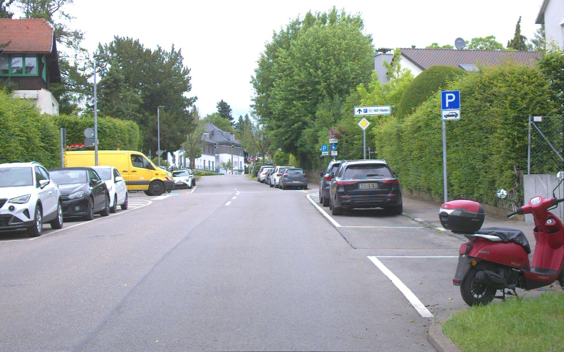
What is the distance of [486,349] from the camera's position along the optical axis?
775 cm

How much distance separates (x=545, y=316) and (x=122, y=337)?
372 centimetres

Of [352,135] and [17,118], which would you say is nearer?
[17,118]

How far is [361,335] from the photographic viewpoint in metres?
8.97

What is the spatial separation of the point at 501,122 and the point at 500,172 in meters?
1.39

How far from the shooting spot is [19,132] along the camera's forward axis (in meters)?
32.1

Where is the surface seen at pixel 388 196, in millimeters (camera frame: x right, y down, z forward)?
(2846, 619, 26445)

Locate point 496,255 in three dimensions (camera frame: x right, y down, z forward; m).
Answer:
(2.18, 0.83, 10.13)

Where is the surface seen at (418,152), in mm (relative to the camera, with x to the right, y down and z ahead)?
(4966, -733, 36220)

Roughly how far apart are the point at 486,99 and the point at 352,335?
15834 millimetres

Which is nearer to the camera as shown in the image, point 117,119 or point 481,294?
point 481,294

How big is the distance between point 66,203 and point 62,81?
53772mm

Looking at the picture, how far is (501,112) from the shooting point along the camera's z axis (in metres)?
22.6

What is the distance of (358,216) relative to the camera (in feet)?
88.9

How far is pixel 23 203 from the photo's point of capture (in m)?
19.5

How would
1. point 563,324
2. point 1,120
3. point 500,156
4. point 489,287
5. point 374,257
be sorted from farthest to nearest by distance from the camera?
point 1,120 > point 500,156 > point 374,257 > point 489,287 > point 563,324

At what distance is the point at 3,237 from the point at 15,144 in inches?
455

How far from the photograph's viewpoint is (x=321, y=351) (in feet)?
26.9

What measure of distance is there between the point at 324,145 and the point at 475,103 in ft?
171

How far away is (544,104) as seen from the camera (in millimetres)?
21828

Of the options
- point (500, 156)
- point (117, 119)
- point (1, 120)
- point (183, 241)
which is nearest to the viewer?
point (183, 241)

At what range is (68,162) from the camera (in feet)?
132

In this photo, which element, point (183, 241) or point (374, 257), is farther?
point (183, 241)
